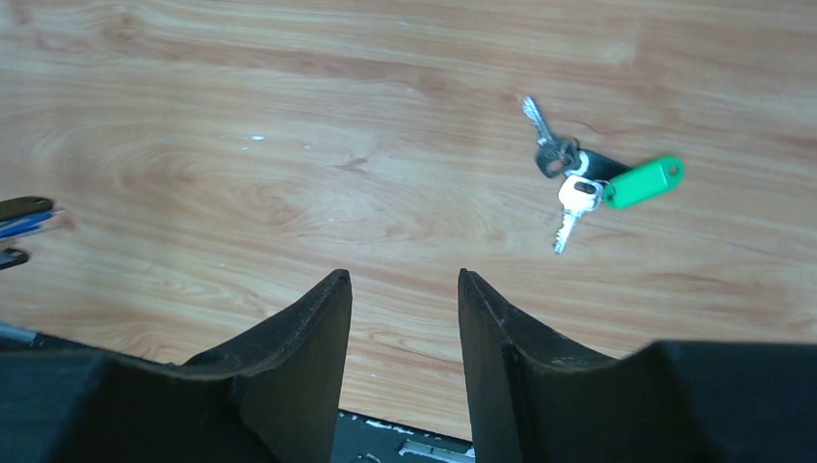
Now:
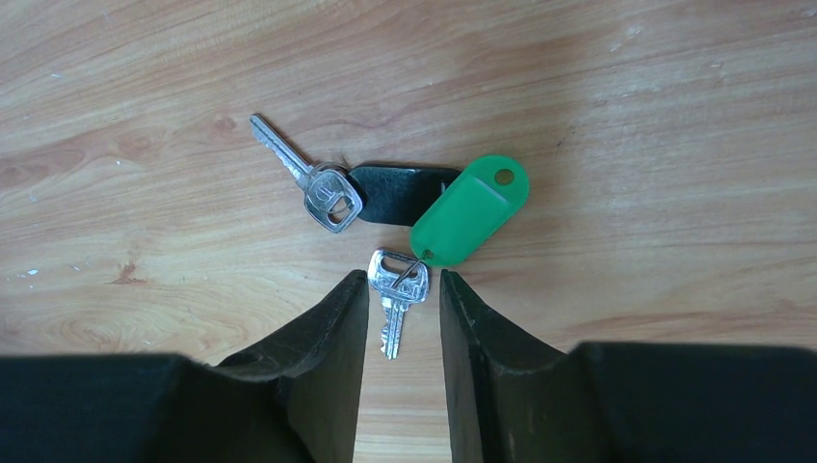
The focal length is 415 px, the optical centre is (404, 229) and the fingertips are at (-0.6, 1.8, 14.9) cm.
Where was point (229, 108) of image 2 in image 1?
[518, 90]
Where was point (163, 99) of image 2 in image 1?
[475, 67]
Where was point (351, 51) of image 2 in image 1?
[609, 91]
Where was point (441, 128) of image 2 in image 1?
[636, 147]
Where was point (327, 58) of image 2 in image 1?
[594, 89]
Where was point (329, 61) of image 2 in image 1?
[594, 91]
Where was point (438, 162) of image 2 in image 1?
[626, 163]
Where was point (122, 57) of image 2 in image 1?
[463, 34]
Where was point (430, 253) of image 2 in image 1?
[611, 197]
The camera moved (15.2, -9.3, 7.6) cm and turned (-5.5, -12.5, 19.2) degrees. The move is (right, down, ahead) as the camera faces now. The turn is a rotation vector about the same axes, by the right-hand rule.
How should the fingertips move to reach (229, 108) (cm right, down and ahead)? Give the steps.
In image 1: (518, 90)
Lens distortion: small
Without the rotation = (518, 90) rotated by (5.5, 12.5, -19.2) degrees = (561, -18)
Parallax in x = 561 - 229 = 332 px
Pixels from centre = 561 - 404 = 157 px
Depth = (focal length * move right - pixels from centre * move ahead) / parallax = (415 * 15.2 - 157 * 7.6) / 332 = (6308 - 1193.2) / 332 = 5114.8 / 332 = 15.4 cm
Right of the camera = (x - centre x) * depth / focal length = (229 - 404) * 15.4 / 415 = -6.5 cm
Down from the camera = (y - centre y) * depth / focal length = (108 - 229) * 15.4 / 415 = -4.5 cm
From the fingertips = (right, down, depth) - fingertips = (-6.5, -4.5, 15.4) - (-0.6, 1.8, 14.9) = (-5.9, -6.3, 0.5) cm
Between the fingers? no
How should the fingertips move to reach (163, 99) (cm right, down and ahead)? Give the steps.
In image 1: (475, 67)
Lens distortion: small
Without the rotation = (475, 67) rotated by (5.5, 12.5, -19.2) degrees = (505, -22)
Parallax in x = 505 - 163 = 342 px
Pixels from centre = 505 - 404 = 101 px
Depth = (focal length * move right - pixels from centre * move ahead) / parallax = (415 * 15.2 - 101 * 7.6) / 342 = (6308 - 767.6) / 342 = 5540.4 / 342 = 16.2 cm
Right of the camera = (x - centre x) * depth / focal length = (163 - 404) * 16.2 / 415 = -9.4 cm
Down from the camera = (y - centre y) * depth / focal length = (99 - 229) * 16.2 / 415 = -5.1 cm
From the fingertips = (right, down, depth) - fingertips = (-9.4, -5.1, 16.2) - (-0.6, 1.8, 14.9) = (-8.8, -6.9, 1.3) cm
Between the fingers? no
